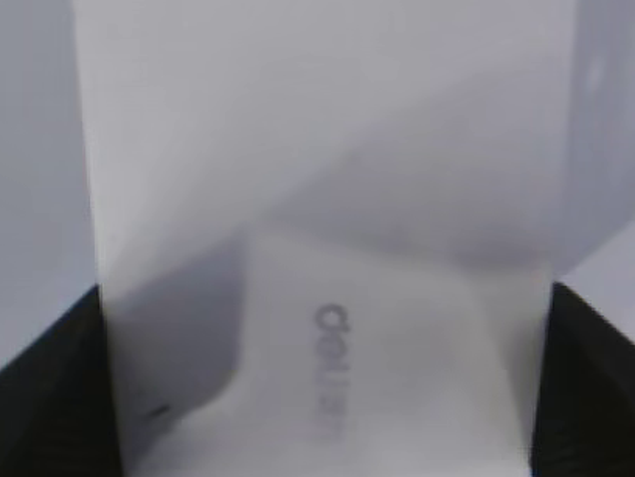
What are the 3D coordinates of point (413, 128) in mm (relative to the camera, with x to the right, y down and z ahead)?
(12, -14, 95)

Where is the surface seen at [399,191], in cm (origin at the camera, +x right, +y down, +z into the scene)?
(1.1, -0.6, 9.8)

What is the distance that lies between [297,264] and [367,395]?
0.073ft

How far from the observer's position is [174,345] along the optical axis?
0.344 feet

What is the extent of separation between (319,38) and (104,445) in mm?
60

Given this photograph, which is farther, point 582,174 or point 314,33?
point 582,174

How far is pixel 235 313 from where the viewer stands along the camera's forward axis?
103mm

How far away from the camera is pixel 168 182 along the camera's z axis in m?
0.096

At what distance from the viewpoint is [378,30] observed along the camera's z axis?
9.1 cm

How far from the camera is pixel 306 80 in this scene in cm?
9.2

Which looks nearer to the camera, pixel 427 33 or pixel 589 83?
pixel 427 33

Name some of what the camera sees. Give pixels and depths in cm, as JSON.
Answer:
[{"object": "eraser", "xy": [323, 134], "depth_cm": 9.5}]

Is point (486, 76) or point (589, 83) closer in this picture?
point (486, 76)

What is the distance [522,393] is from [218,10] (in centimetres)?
6.8

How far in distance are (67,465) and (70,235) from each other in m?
0.067

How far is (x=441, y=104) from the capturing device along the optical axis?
0.094 m

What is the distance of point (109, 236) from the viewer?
0.099 meters

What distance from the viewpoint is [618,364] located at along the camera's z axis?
92 millimetres
